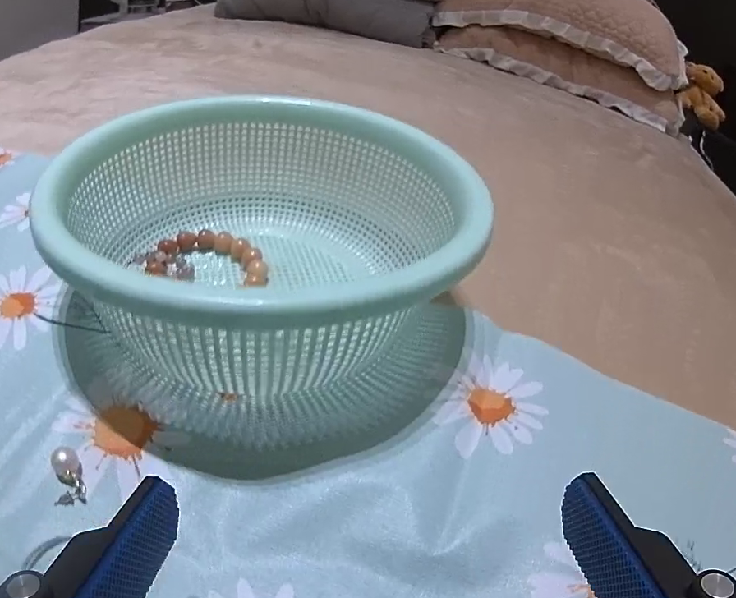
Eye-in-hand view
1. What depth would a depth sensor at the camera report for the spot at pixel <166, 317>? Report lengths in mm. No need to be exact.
Around 141 mm.
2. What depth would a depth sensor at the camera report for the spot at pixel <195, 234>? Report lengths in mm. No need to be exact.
Around 279 mm.
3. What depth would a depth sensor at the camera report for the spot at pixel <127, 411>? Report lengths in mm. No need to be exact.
Around 188 mm.
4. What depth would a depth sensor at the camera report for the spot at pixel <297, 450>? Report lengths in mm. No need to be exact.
Around 190 mm.
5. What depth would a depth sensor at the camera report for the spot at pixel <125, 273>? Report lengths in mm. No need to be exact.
Around 142 mm.
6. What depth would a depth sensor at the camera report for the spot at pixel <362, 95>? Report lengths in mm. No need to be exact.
Around 621 mm.
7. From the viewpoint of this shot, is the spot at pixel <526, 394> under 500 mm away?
yep
